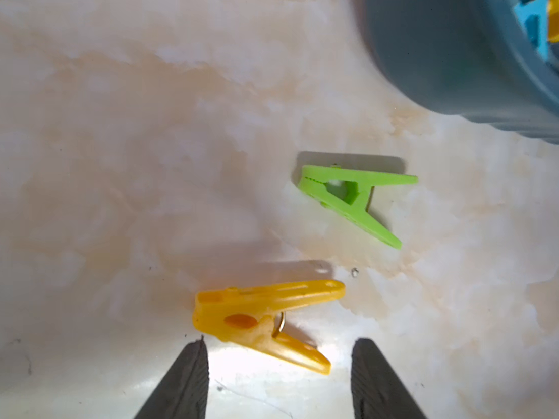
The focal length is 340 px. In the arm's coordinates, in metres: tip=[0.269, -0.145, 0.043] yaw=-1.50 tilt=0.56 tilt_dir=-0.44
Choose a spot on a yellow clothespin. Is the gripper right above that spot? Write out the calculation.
Yellow clothespin: pixel (236, 313)
Where the gripper would land: (256, 335)
Gap right in the picture ~ -0.007 m
Gap up in the picture ~ 0.008 m
Picture right, in the arm's axes = (cos(yaw), sin(yaw)) = (cos(-1.50), sin(-1.50)) = (0.071, -0.997)
Picture up, in the arm's axes = (-sin(yaw), cos(yaw)) = (0.997, 0.071)
Move = gap right * picture right + gap up * picture up = -0.007 * (0.071, -0.997) + 0.008 * (0.997, 0.071) = (0.007, 0.008) m
Goal = tip + move = (0.269, -0.145) + (0.007, 0.008) = (0.276, -0.137) m
Distance to move = sqrt(0.007**2 + 0.008**2) = 0.011 m
Lined up (within 0.02 m)? 0.011 < 0.02, so yes
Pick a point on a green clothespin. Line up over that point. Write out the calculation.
Green clothespin: pixel (350, 205)
Where the gripper would land: (256, 335)
Gap right in the picture ~ 0.036 m
Gap up in the picture ~ 0.040 m
Picture right, in the arm's axes = (cos(yaw), sin(yaw)) = (cos(-1.50), sin(-1.50)) = (0.071, -0.997)
Picture up, in the arm's axes = (-sin(yaw), cos(yaw)) = (0.997, 0.071)
Move = gap right * picture right + gap up * picture up = 0.036 * (0.071, -0.997) + 0.040 * (0.997, 0.071) = (0.042, -0.033) m
Goal = tip + move = (0.269, -0.145) + (0.042, -0.033) = (0.311, -0.178) m
Distance to move = sqrt(0.042**2 + (-0.033)**2) = 0.053 m
Lined up before the move (within 0.02 m)? 0.053 >= 0.02, so no
